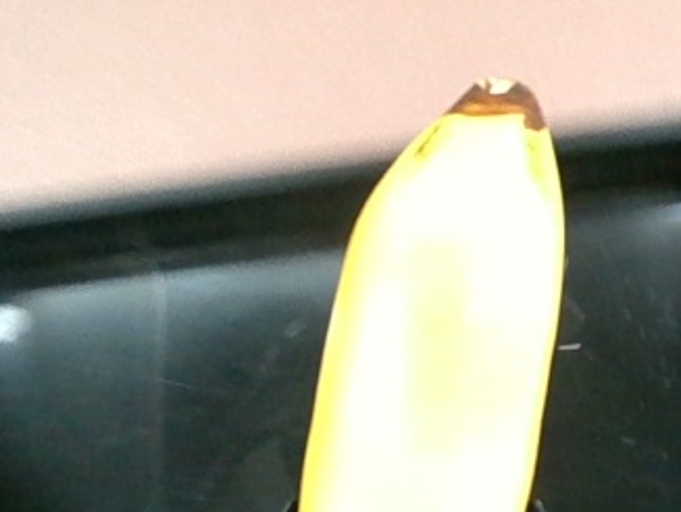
1. Tell me the distance from the camera to pixel (286,421).
10.4 in
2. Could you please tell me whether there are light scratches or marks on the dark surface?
Yes, a few light scratches and marks show on the dark surface.
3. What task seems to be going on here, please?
The gripper seems to be picking up or holding a banana, though its fingers are barely in view.
4. For the banana at (430,388) and the spot at (59,425), which is farther from the camera?
the spot at (59,425)
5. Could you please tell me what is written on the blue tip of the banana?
The tip is brown, with no visible writing.
